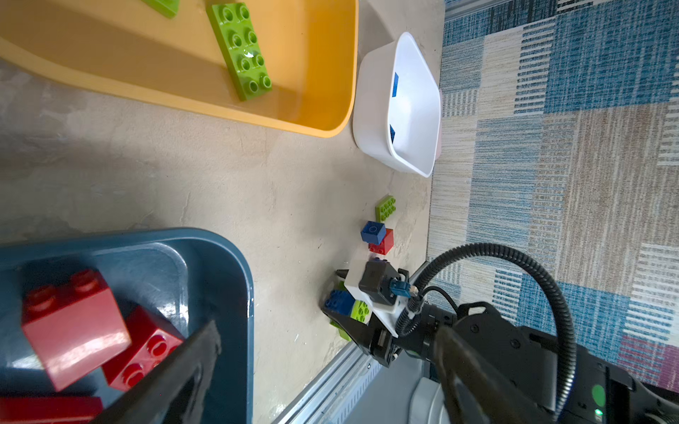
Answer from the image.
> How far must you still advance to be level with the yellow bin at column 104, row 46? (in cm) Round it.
Roughly 10 centimeters
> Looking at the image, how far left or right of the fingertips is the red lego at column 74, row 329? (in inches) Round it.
Left by 5 inches
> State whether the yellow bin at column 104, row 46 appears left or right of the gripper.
Left
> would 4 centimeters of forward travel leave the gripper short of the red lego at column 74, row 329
No
